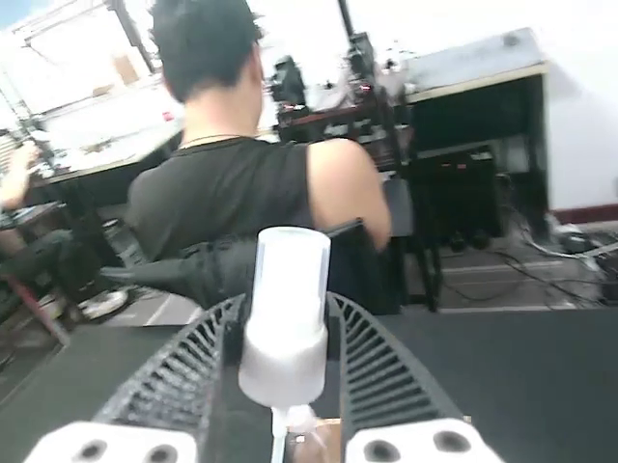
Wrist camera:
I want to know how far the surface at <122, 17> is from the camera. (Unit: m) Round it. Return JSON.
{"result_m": 2.02}

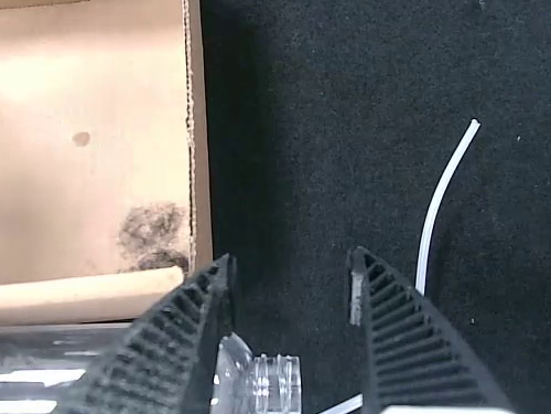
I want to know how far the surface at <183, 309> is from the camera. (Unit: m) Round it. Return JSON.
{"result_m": 0.11}

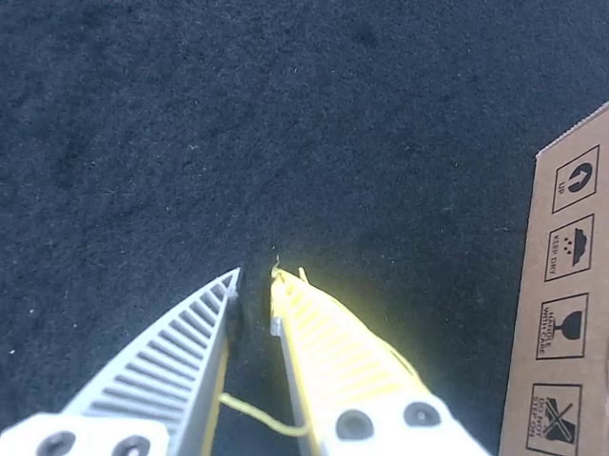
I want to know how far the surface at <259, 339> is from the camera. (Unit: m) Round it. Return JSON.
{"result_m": 0.15}

